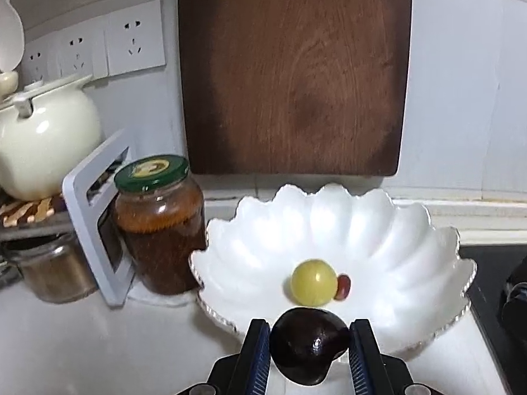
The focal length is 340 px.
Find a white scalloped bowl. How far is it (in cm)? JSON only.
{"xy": [411, 279], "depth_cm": 38.6}
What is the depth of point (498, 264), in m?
0.419
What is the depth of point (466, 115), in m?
0.413
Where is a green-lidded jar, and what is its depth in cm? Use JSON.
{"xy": [159, 205], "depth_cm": 31.8}
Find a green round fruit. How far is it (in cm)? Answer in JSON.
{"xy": [314, 281], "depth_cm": 33.8}
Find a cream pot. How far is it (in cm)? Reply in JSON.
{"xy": [44, 129], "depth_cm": 27.1}
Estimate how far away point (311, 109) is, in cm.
38.4
